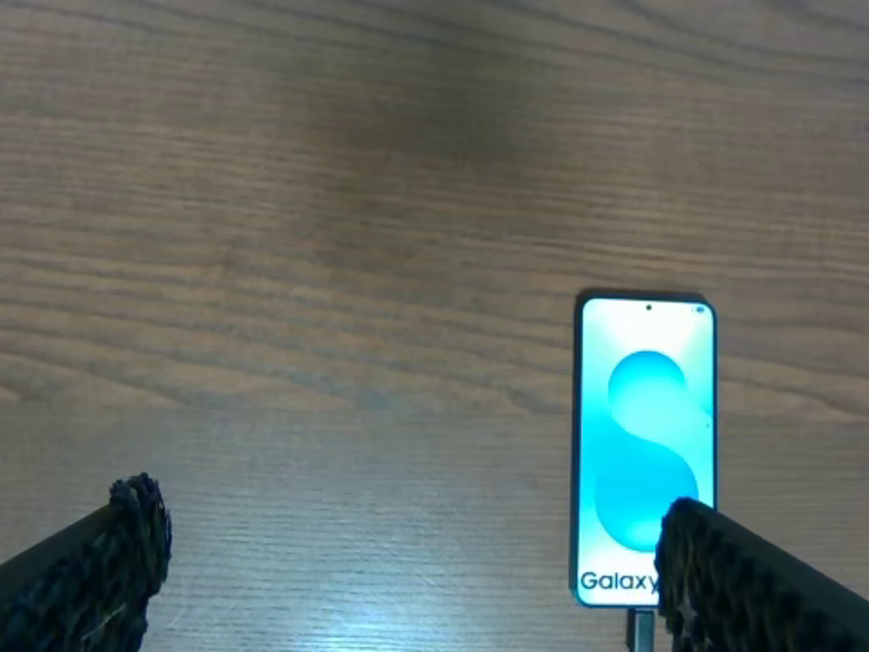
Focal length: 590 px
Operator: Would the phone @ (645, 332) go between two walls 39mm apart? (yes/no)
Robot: no
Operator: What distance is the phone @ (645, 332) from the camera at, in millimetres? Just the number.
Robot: 306
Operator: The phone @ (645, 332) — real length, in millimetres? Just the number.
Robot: 159
